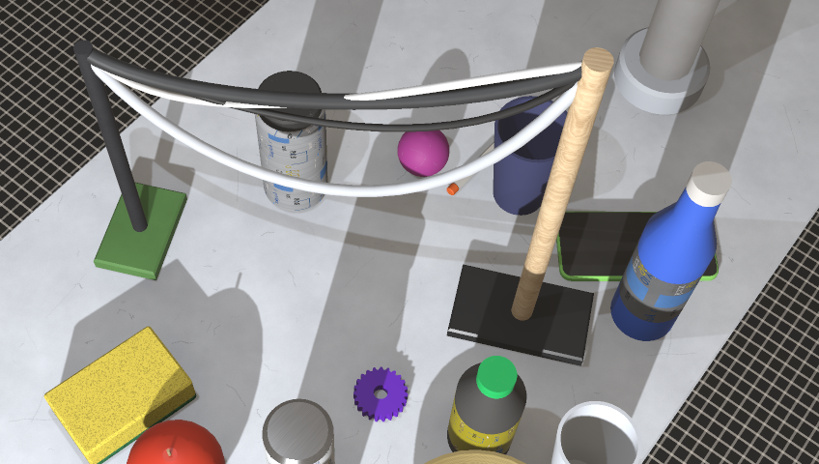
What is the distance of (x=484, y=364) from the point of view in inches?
34.14

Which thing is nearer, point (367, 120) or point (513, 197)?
point (513, 197)

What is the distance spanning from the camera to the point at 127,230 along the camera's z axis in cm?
105.2

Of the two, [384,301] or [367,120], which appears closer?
[384,301]

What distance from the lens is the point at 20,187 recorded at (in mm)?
2039

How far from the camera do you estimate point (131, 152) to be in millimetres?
1112

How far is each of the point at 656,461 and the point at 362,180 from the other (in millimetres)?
956

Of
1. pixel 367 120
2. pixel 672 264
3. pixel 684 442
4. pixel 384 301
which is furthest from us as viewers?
pixel 684 442

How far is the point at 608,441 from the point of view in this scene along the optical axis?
924 mm

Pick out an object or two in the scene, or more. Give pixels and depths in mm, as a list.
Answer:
- ball (423, 152): 1073 mm
- jar (293, 144): 982 mm

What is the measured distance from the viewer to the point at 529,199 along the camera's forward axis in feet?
3.496

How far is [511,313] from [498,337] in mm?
27

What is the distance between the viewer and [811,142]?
1.155 metres

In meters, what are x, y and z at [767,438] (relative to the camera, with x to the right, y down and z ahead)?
(0.589, 0.339, 1.869)

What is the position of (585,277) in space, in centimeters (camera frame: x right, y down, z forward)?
(16.4, 4.3, 105.8)

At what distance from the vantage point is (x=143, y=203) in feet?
3.500

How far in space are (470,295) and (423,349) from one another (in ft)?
0.216

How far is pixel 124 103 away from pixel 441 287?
1258 mm
